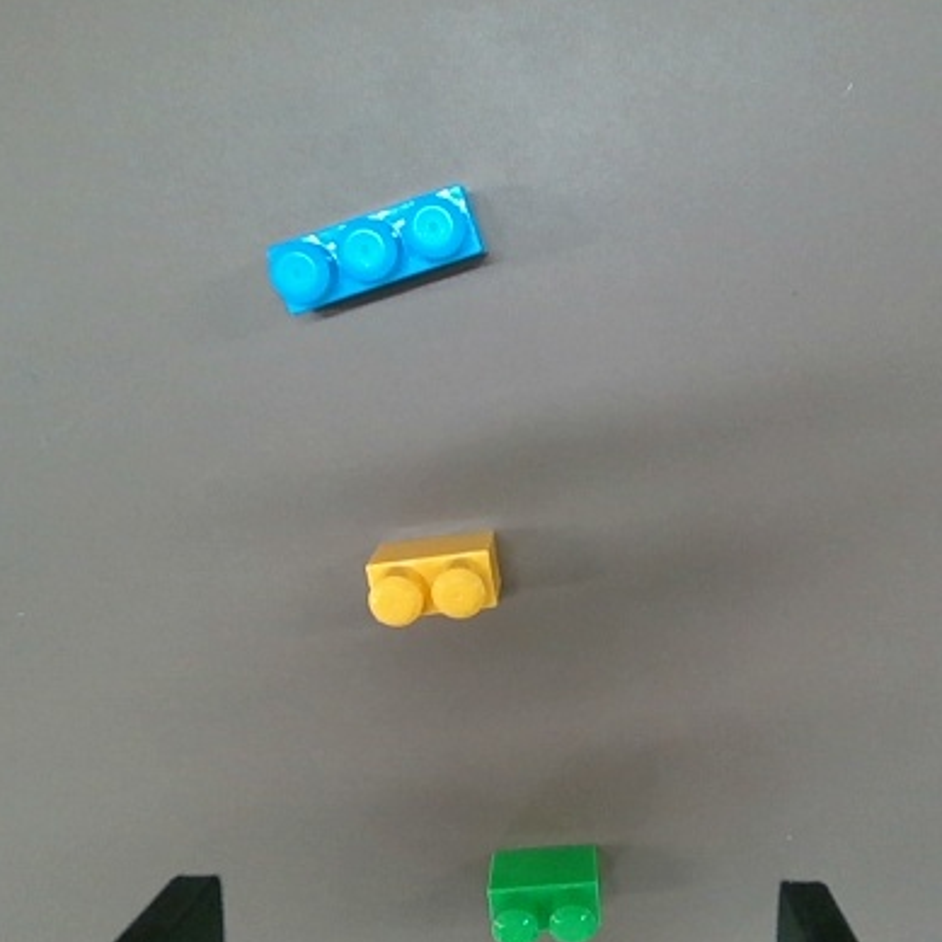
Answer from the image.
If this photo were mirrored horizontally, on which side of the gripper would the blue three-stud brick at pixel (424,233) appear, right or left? right
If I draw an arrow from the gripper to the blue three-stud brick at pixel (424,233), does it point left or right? left
